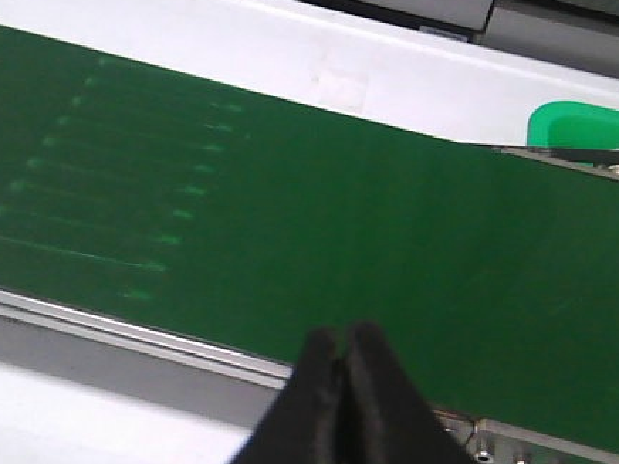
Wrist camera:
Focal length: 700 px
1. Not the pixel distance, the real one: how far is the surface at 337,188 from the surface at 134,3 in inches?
Just about 10.6 inches.
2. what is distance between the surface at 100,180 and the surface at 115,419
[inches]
It comes to 4.3 inches.
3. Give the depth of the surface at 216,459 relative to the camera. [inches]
Estimated at 12.7 inches.
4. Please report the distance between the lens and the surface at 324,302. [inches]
Depth: 11.7 inches.
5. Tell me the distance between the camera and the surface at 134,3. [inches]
20.1 inches or so.
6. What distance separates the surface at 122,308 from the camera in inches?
Around 11.2 inches.
